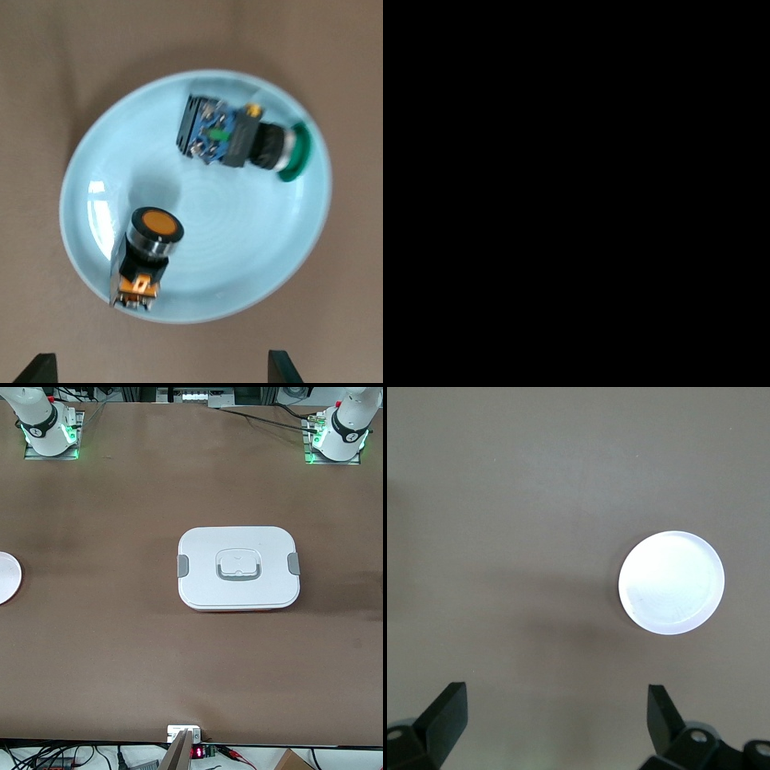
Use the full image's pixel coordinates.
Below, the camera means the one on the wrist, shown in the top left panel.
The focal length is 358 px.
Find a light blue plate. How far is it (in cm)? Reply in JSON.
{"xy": [276, 249], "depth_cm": 28.8}
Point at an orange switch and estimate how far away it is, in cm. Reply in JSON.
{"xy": [145, 252], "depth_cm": 22.2}
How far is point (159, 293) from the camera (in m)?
0.28
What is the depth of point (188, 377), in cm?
34.6
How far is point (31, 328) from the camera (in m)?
0.28
